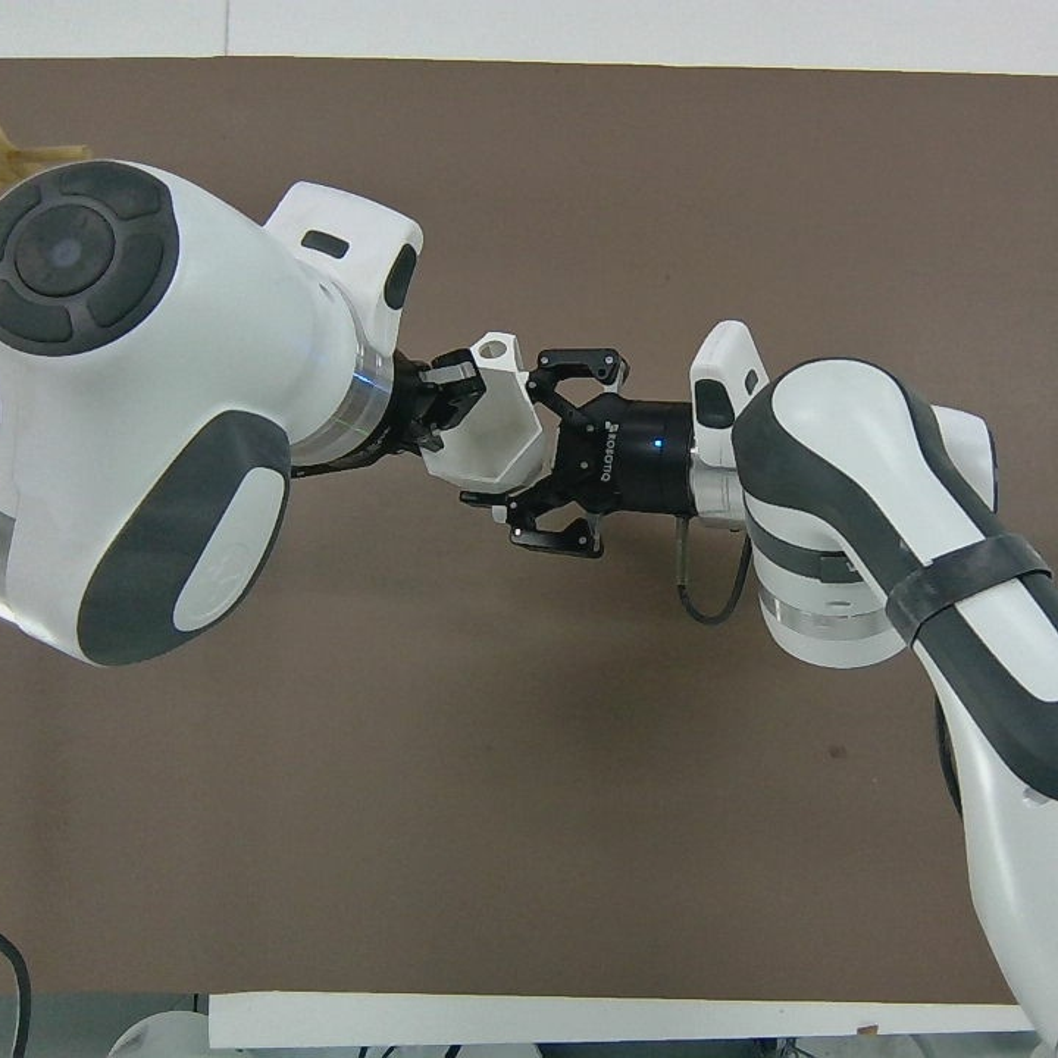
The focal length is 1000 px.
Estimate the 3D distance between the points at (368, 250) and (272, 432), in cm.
11.8
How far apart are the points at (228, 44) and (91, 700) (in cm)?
58.2
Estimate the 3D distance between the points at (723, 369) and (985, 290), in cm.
39.8
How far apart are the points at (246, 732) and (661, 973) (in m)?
0.40
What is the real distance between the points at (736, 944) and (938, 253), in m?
0.61
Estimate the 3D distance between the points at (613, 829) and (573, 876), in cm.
5.0
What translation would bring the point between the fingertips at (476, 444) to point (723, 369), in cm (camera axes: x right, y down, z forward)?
16.7, -3.3, -12.3
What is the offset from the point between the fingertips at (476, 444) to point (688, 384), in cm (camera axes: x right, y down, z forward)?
15.5, -6.5, 15.7
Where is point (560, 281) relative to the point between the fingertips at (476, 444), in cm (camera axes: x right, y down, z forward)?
4.3, -15.6, 16.4
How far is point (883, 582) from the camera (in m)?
0.43
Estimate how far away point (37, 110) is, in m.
0.89
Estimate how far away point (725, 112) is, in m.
0.88
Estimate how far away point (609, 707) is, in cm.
84.2
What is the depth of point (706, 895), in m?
0.83
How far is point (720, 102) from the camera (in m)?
0.88
